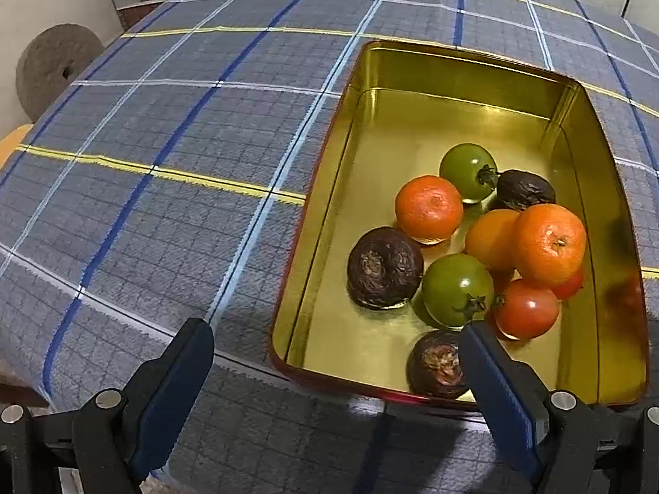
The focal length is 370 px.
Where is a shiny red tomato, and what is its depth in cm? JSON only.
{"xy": [524, 311], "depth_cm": 15.8}
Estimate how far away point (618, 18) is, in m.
0.422
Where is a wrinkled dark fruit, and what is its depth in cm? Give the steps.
Position in the image: (384, 265)
Opposite edges: (366, 307), (401, 232)
Span in pixels = sqrt((401 - 366)^2 + (307 - 232)^2) = 83 px
True span ≈ 4.1 cm
Distance from the camera = focal length * true span / span in pixels = 370 * 4.1 / 83 = 18.3 cm
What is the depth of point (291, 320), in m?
0.163
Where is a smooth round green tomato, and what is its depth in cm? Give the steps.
Position in the image: (458, 284)
Opposite edges: (423, 303), (490, 275)
Span in pixels = sqrt((490 - 423)^2 + (303 - 275)^2) = 73 px
True span ≈ 3.5 cm
Distance from the camera = focal length * true span / span in pixels = 370 * 3.5 / 73 = 17.7 cm
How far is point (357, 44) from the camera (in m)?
0.336
